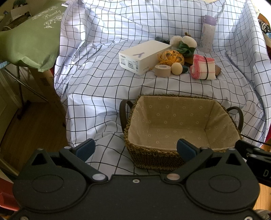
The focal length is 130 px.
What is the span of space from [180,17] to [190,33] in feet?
0.305

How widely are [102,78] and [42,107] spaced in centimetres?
121.5

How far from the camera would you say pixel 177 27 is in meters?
0.492

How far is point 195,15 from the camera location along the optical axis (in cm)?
43.3

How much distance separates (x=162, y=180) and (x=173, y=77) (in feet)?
1.069

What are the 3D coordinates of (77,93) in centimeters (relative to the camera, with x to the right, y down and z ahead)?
(-17.4, -5.1, 34.3)

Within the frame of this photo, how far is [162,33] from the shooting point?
1.746 feet

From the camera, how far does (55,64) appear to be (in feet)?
1.183

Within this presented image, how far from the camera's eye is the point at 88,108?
362mm

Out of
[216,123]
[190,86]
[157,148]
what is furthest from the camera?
[190,86]

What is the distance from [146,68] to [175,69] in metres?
0.087

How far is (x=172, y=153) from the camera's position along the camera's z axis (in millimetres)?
176

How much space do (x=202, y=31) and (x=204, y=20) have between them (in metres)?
0.056

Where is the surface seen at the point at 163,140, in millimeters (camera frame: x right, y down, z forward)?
(69, 78, 313)

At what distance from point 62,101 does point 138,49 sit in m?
0.322

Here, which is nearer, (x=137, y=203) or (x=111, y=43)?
(x=137, y=203)

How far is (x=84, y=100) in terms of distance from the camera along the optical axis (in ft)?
1.135

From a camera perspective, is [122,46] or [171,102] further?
[122,46]

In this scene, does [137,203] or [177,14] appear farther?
[177,14]

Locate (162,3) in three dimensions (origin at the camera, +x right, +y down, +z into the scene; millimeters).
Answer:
(121, -505, 429)

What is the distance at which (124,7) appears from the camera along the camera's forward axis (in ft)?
1.517

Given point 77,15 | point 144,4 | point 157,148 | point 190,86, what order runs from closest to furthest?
point 157,148, point 190,86, point 77,15, point 144,4

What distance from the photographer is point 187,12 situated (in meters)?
0.432
